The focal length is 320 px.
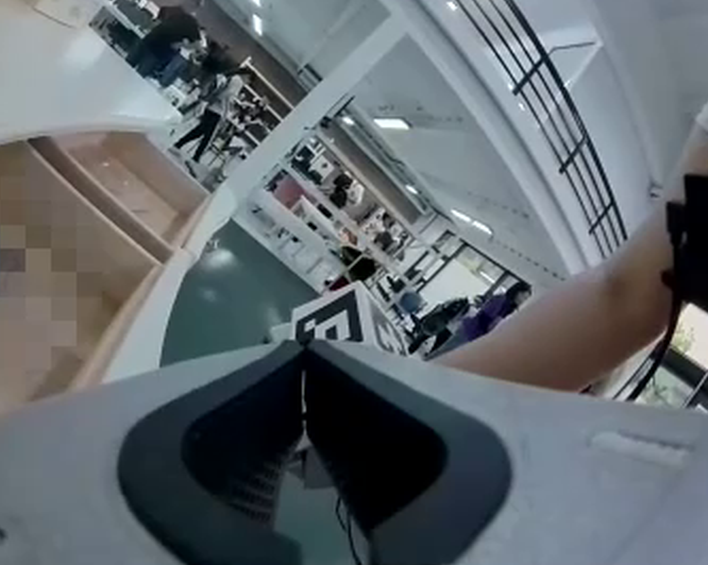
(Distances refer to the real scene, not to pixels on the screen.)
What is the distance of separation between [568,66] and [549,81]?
0.742m

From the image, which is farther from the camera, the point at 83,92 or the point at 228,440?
the point at 83,92

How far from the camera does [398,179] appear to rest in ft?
14.789

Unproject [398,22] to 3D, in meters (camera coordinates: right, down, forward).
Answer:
(0.455, -2.164, 2.142)

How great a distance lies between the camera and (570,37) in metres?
3.038

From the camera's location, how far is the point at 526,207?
3.457 meters

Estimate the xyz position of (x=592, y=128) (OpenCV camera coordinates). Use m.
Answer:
(3.098, -1.718, 3.334)

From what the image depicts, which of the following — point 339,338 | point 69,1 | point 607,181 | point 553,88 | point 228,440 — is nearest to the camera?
point 228,440

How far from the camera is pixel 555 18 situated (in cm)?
290.9

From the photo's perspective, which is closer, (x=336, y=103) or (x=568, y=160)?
(x=336, y=103)

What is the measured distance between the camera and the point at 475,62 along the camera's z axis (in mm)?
2373

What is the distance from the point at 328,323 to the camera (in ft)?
0.713

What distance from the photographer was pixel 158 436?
0.059m

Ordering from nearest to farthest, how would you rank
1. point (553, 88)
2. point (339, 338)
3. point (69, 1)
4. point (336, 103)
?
point (339, 338) → point (69, 1) → point (336, 103) → point (553, 88)

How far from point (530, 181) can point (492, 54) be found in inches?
55.28

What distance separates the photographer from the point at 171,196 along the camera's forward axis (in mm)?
588

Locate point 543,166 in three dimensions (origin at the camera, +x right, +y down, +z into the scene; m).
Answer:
(2.019, -1.095, 3.022)

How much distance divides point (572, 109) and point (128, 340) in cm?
430.1

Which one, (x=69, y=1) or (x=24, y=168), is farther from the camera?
(x=69, y=1)

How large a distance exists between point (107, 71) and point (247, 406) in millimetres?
686

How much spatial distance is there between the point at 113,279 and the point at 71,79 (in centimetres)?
29.5

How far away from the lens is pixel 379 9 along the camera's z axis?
7.241 ft

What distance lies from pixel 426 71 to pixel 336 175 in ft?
5.745
